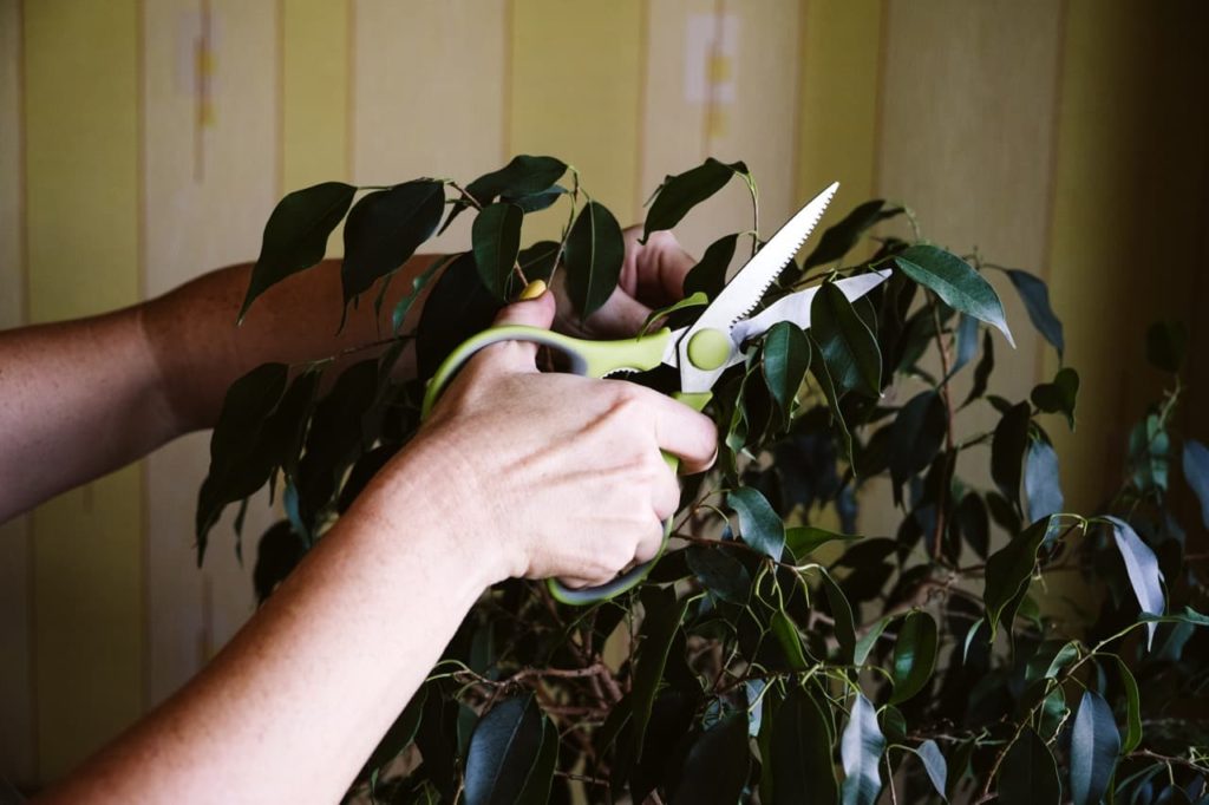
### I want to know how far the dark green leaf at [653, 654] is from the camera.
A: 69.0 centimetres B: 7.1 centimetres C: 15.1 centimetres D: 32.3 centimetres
A

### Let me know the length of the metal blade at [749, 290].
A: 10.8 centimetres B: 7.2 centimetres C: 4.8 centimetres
A

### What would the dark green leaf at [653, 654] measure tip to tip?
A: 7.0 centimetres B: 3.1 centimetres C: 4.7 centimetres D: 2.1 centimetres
A

